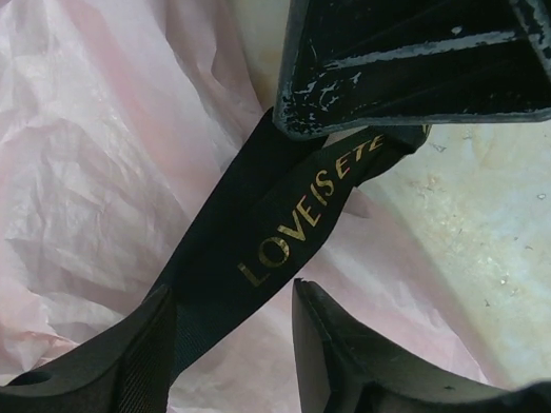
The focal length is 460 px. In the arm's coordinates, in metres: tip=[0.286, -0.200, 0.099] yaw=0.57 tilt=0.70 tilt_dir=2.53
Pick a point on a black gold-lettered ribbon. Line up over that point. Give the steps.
Black gold-lettered ribbon: at (263, 222)
Where the gripper would land: (239, 292)
Error right in the picture ≈ 0.007 m
Error up in the picture ≈ 0.024 m
Picture right, in the arm's axes = (cos(yaw), sin(yaw)) = (cos(0.57), sin(0.57)) = (0.842, 0.540)
Picture up, in the arm's axes = (-sin(yaw), cos(yaw)) = (-0.540, 0.842)
Move = error right × picture right + error up × picture up = 0.007 × (0.842, 0.540) + 0.024 × (-0.540, 0.842) = (-0.007, 0.024) m
Goal = tip + move = (0.286, -0.200) + (-0.007, 0.024) = (0.279, -0.176) m
Distance to move = √((-0.007)² + 0.024²) = 0.025 m
Already lined up (within 0.02 m)? 0.025 ≥ 0.02, so no
